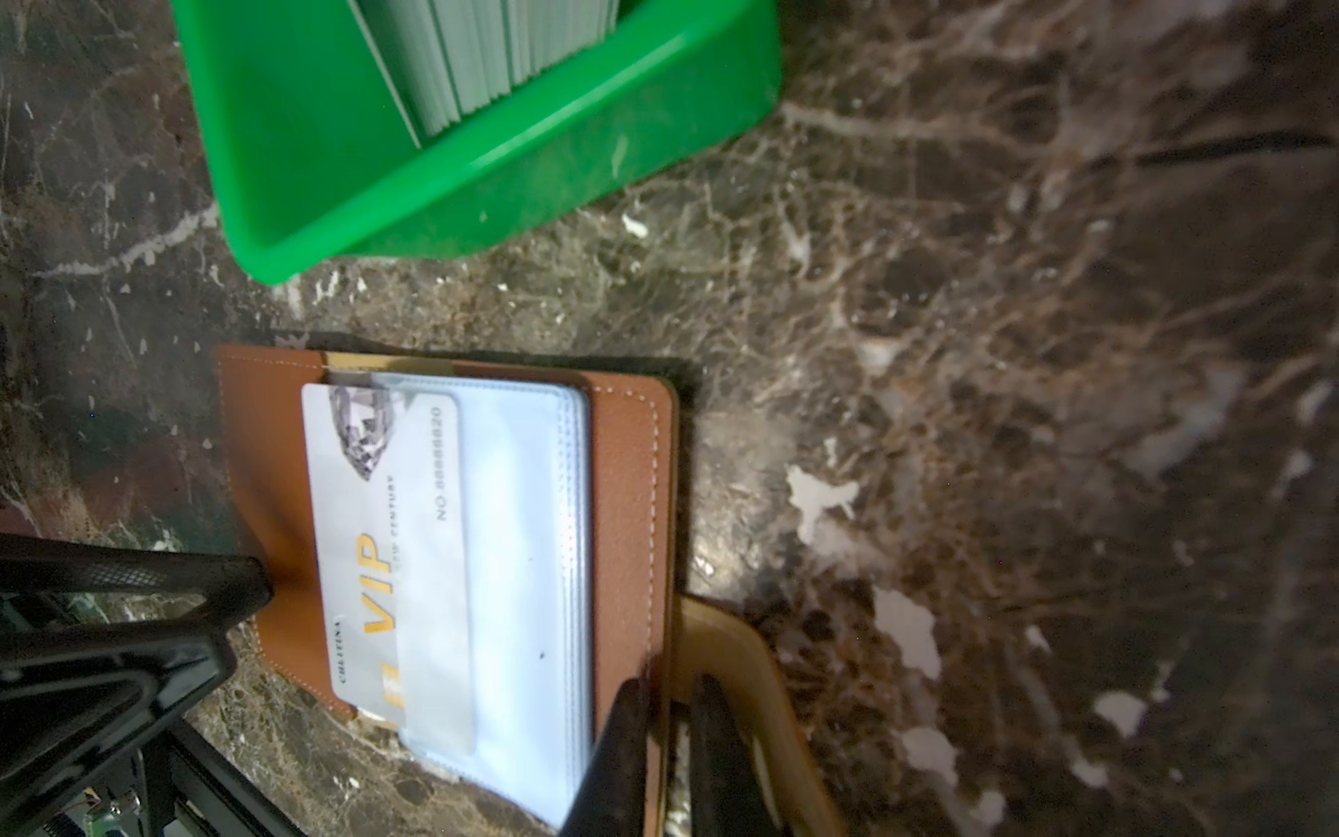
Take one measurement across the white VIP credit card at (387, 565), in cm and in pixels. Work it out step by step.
True size ≈ 8.5 cm
Edge pixels: (379, 388), (396, 724)
Apparent size = √((396 - 379)² + (724 - 388)²) = 336 px
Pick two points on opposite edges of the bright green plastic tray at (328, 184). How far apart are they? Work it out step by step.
True size ≈ 8.5 cm
Edge pixels: (203, 141), (718, 141)
Apparent size = 718 - 203 = 515 px
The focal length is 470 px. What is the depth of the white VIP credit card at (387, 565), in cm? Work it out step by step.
Distance from the camera = focal length · true size / apparent size = 470 · 8.5 / 336 = 11.9 cm
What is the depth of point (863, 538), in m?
0.080
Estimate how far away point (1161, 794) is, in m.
0.067
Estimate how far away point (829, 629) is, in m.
0.084
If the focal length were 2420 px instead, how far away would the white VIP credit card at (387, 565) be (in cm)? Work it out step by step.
Distance from the camera = focal length · true size / apparent size = 2420 · 8.5 / 336 = 61.2 cm
